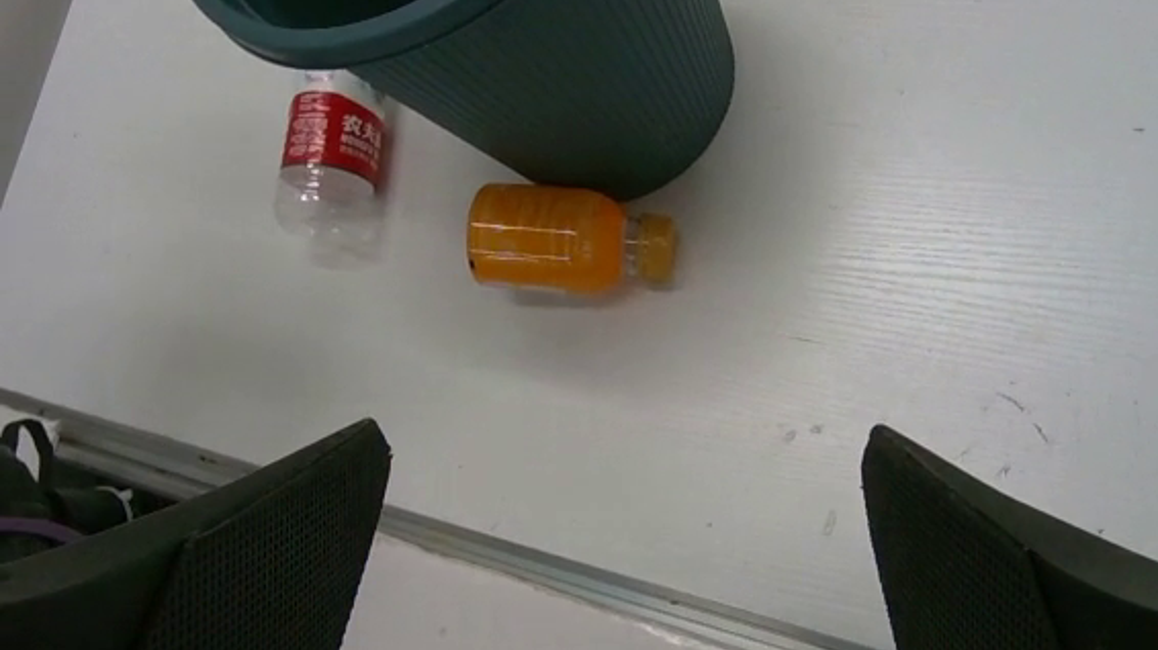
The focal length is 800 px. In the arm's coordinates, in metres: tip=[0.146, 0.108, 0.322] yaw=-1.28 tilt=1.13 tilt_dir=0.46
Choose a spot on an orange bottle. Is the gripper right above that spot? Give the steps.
Orange bottle: at (535, 236)
Going straight down, the gripper lands at: (835, 496)
Gap right in the picture ≈ -0.154 m
Gap up in the picture ≈ 0.143 m
Picture right, in the arm's axes = (cos(yaw), sin(yaw)) = (cos(-1.28), sin(-1.28)) = (0.287, -0.958)
Picture up, in the arm's axes = (-sin(yaw), cos(yaw)) = (0.958, 0.287)
Move = gap right * picture right + gap up * picture up = -0.154 * (0.287, -0.958) + 0.143 * (0.958, 0.287) = (0.093, 0.189) m
Goal = tip + move = (0.146, 0.108) + (0.093, 0.189) = (0.239, 0.297) m
Length of the move = sqrt(0.093^2 + 0.189^2) = 0.211 m
Lined up (within 0.02 m)? 0.211 >= 0.02, so no
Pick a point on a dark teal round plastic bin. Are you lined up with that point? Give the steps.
Dark teal round plastic bin: at (575, 54)
Going straight down, the gripper lands at: (835, 496)
Gap right in the picture ≈ -0.081 m
Gap up in the picture ≈ 0.180 m
Picture right, in the arm's axes = (cos(yaw), sin(yaw)) = (cos(-1.28), sin(-1.28)) = (0.287, -0.958)
Picture up, in the arm's axes = (-sin(yaw), cos(yaw)) = (0.958, 0.287)
Move = gap right * picture right + gap up * picture up = -0.081 * (0.287, -0.958) + 0.180 * (0.958, 0.287) = (0.149, 0.129) m
Goal = tip + move = (0.146, 0.108) + (0.149, 0.129) = (0.295, 0.237) m
Length of the move = sqrt(0.149^2 + 0.129^2) = 0.197 m
Lined up (within 0.02 m)? 0.197 >= 0.02, so no
